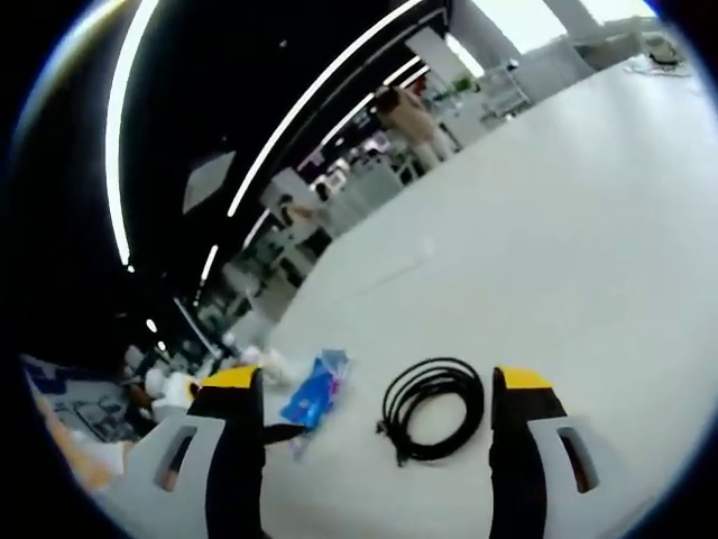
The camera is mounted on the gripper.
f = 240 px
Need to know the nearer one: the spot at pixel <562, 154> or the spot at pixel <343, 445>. spot at pixel <343, 445>
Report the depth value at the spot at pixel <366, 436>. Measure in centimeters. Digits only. 24.1
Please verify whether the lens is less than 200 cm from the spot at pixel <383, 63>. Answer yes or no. No
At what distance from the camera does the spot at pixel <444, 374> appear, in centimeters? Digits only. 23.0
